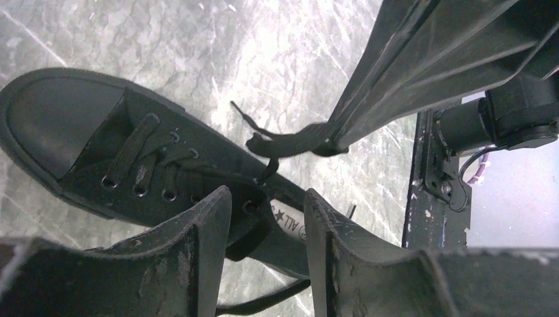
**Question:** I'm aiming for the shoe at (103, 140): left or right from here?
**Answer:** Left

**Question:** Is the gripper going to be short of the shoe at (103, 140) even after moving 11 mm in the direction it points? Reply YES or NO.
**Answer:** YES

